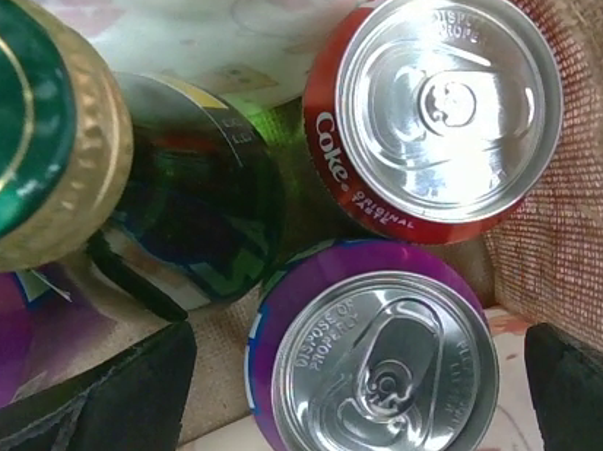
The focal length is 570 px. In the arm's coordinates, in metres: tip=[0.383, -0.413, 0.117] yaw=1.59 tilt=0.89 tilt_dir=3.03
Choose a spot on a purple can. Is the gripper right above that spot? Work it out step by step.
Purple can: pixel (377, 380)
Going straight down, the gripper lands at: (360, 338)
Offset right in the image ~ 0.002 m
Offset up in the image ~ -0.008 m
Image right, in the arm's axes = (cos(yaw), sin(yaw)) = (cos(1.59), sin(1.59)) = (-0.019, 1.000)
Image up, in the arm's axes = (-sin(yaw), cos(yaw)) = (-1.000, -0.019)
Move = offset right * image right + offset up * image up = 0.002 * (-0.019, 1.000) + (-0.008) * (-1.000, -0.019) = (0.008, 0.002) m
New position = tip + move = (0.383, -0.413) + (0.008, 0.002) = (0.391, -0.411) m
Length of the move = sqrt(0.008**2 + 0.002**2) = 0.008 m
Lined up (within 0.02 m)? 0.008 < 0.02, so yes
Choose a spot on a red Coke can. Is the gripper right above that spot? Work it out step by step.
Red Coke can: pixel (444, 113)
Going straight down, the gripper lands at: (360, 338)
Offset right in the image ~ 0.017 m
Offset up in the image ~ 0.054 m
Image right, in the arm's axes = (cos(yaw), sin(yaw)) = (cos(1.59), sin(1.59)) = (-0.019, 1.000)
Image up, in the arm's axes = (-sin(yaw), cos(yaw)) = (-1.000, -0.019)
Move = offset right * image right + offset up * image up = 0.017 * (-0.019, 1.000) + 0.054 * (-1.000, -0.019) = (-0.054, 0.016) m
New position = tip + move = (0.383, -0.413) + (-0.054, 0.016) = (0.329, -0.397) m
Length of the move = sqrt((-0.054)**2 + 0.016**2) = 0.056 m
Lined up (within 0.02 m)? 0.056 >= 0.02, so no
